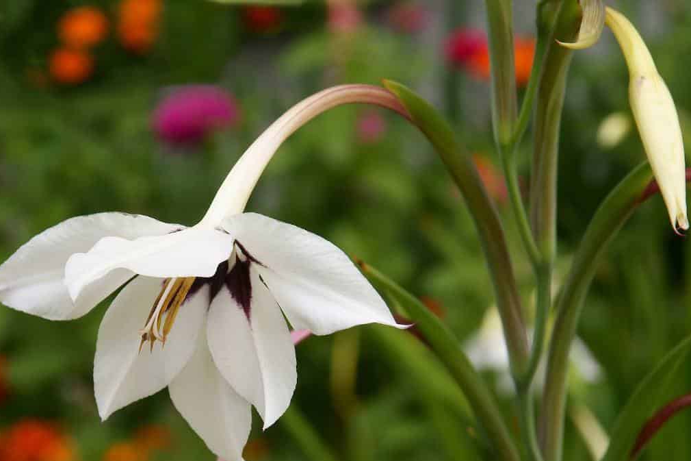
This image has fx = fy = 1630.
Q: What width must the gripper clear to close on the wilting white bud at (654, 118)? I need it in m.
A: 0.008 m
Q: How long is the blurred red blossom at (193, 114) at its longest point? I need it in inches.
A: 2.5 in
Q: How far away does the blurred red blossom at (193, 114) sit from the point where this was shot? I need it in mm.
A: 1169 mm
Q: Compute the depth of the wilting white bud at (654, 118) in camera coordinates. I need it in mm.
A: 319 mm
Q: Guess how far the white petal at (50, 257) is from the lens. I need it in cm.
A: 32.0 cm
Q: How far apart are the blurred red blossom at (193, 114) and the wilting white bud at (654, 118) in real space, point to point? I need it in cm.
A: 87.2 cm
